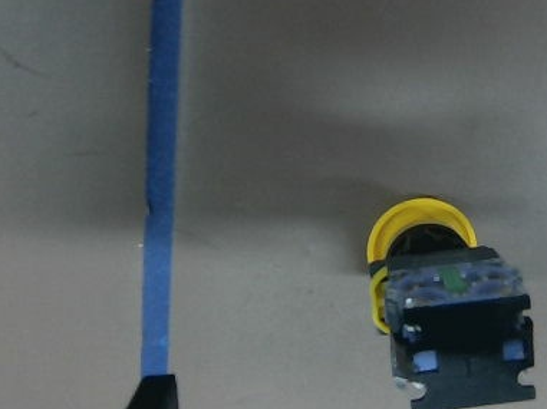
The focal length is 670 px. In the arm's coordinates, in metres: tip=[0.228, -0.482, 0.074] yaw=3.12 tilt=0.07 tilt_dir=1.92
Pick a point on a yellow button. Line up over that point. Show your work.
Yellow button: at (451, 306)
Where the gripper would land: (349, 265)
Error right in the picture: about 0.022 m
Error up in the picture: about 0.015 m, ignoring height (the point only appears below the landing spot because of the viewpoint)
Picture right, in the arm's axes = (cos(yaw), sin(yaw)) = (cos(3.12), sin(3.12)) = (-1.000, 0.022)
Picture up, in the arm's axes = (-sin(yaw), cos(yaw)) = (-0.022, -1.000)
Move = error right * picture right + error up * picture up = 0.022 * (-1.000, 0.022) + 0.015 * (-0.022, -1.000) = (-0.022, -0.015) m
Goal = tip + move = (0.228, -0.482) + (-0.022, -0.015) = (0.206, -0.497) m
Distance to move = sqrt((-0.022)^2 + (-0.015)^2) = 0.027 m
Lined up to begin with (within 0.02 m)? 0.027 >= 0.02, so no
